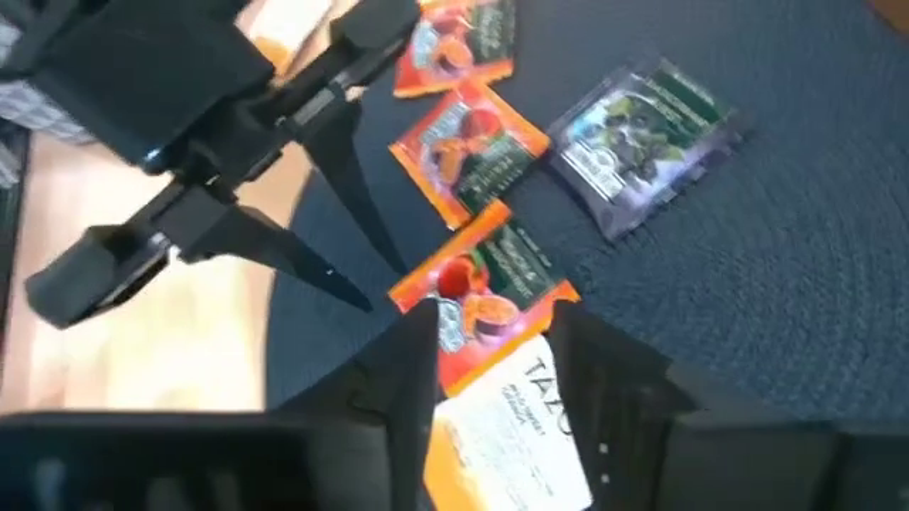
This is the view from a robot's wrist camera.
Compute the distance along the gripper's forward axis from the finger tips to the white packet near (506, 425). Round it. ~6 centimetres
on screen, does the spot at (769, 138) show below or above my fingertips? above
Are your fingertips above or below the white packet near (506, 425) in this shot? above
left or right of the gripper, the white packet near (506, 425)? right
